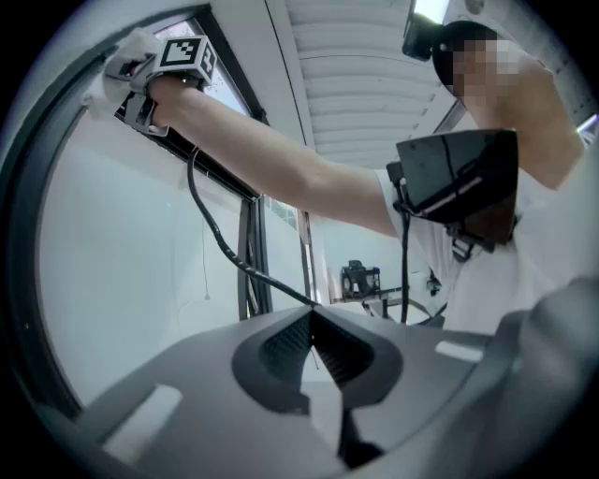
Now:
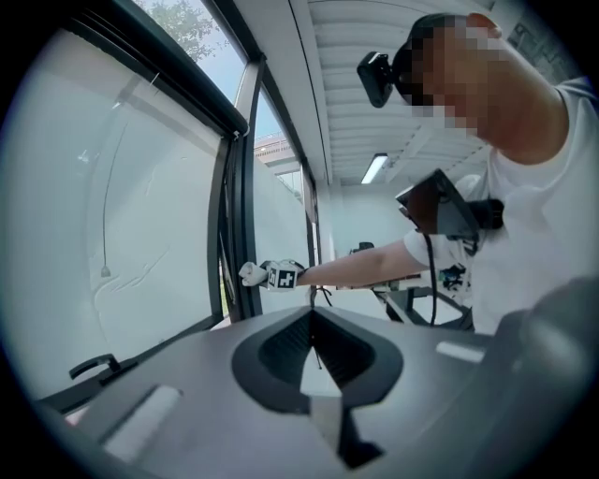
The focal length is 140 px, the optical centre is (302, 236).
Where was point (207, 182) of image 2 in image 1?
[237, 234]
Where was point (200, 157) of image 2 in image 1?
[231, 217]
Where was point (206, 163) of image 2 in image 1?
[234, 220]
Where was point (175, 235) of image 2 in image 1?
[223, 270]
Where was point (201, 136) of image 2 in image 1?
[230, 201]
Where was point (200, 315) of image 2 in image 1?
[235, 318]
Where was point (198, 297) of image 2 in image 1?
[234, 307]
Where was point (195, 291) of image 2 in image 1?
[233, 303]
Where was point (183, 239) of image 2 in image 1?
[227, 271]
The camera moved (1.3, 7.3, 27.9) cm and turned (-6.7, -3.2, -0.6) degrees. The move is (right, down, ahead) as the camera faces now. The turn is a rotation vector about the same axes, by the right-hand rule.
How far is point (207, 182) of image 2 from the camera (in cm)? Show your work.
In image 1: (237, 234)
Lens distortion: too large to triangulate
Depth by eye ~ 35.5 cm
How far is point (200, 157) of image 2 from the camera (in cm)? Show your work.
In image 1: (231, 217)
Lens distortion: too large to triangulate
Depth by eye ~ 32.3 cm
